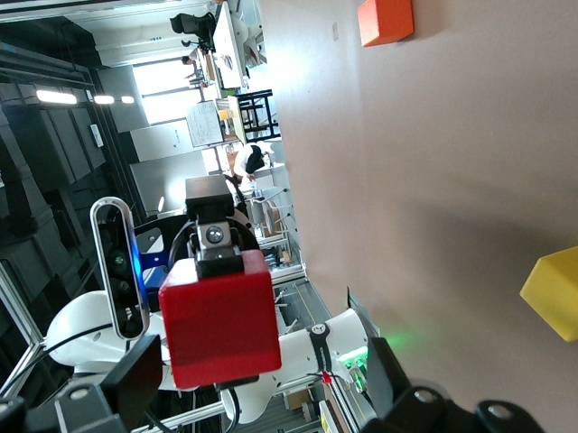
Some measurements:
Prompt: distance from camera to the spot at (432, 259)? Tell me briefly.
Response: The depth is 0.514 metres.

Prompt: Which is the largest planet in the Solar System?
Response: Jupiter

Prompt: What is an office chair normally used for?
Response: It is used for sitting on while working at a desk.

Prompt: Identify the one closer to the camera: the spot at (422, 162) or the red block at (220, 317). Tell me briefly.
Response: Pretty sure it's the red block at (220, 317).

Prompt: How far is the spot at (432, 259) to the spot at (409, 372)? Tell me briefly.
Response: Straight line: 0.310 metres.

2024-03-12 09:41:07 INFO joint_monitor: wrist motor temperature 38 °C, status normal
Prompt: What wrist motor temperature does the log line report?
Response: The log line reports a wrist motor temperature of 38 °C.

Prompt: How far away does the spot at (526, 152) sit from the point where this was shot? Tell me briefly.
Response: About 0.315 metres.

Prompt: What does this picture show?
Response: A sideways view of a workshop or lab with a white robot arm, a camera-like device, coloured blocks on a plain surface, and people and desks in the background.

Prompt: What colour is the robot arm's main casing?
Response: White

